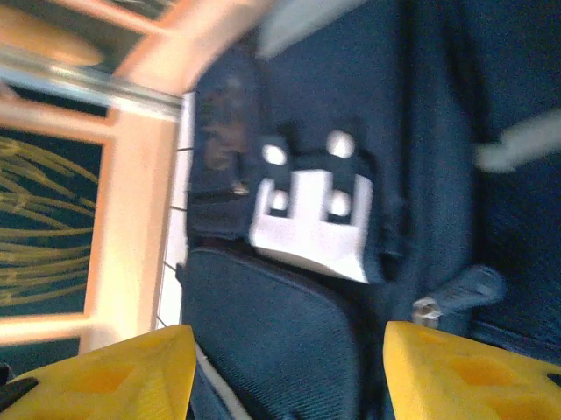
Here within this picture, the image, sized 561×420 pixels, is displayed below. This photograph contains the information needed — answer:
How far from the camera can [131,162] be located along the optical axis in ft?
2.090

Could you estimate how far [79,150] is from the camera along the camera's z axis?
58.8 cm

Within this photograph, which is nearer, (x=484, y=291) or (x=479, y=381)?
(x=479, y=381)

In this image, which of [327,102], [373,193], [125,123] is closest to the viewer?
[373,193]

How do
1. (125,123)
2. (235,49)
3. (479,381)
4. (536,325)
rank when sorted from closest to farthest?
(479,381) < (536,325) < (235,49) < (125,123)

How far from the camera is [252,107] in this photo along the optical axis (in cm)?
27.9

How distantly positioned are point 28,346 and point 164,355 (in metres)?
0.674

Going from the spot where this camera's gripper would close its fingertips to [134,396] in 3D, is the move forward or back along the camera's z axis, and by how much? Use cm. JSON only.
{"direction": "back", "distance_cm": 3.4}

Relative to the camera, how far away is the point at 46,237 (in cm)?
57.7

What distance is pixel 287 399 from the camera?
0.683 ft

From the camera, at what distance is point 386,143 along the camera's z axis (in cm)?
17.3

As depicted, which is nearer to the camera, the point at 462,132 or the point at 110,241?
the point at 462,132

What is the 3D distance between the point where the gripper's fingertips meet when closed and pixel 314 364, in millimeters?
111

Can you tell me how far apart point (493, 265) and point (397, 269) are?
0.042m

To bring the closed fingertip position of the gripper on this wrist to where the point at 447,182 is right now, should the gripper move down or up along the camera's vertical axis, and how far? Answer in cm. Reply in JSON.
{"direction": "up", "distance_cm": 4.8}

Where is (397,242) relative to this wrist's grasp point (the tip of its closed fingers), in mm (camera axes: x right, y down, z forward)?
(53, -21, 71)

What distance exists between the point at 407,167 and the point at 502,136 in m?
0.042

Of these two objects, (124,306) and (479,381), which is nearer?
(479,381)

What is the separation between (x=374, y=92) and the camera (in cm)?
17.9

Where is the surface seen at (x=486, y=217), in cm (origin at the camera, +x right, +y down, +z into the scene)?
(8.4, 0.1, 14.0)

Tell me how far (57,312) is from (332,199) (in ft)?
1.976

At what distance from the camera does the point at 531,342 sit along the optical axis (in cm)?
12.2

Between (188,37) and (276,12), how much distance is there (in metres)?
0.170

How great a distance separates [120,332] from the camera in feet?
2.172

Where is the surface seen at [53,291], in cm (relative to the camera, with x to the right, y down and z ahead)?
(-39.0, 13.5, 59.1)

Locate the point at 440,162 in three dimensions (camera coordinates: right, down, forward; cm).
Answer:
(7.1, -2.3, 15.2)

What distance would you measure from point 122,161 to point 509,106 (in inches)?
24.62
